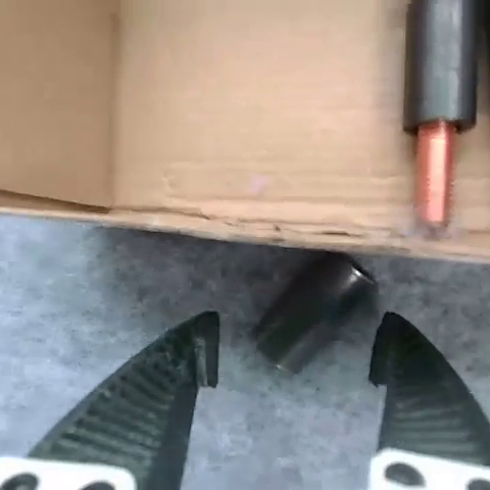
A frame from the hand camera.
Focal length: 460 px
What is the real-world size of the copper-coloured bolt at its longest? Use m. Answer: About 0.029 m.
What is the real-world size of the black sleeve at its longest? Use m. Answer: About 0.040 m.
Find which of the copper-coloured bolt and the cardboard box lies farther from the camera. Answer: The cardboard box.
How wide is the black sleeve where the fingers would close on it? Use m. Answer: About 0.021 m.
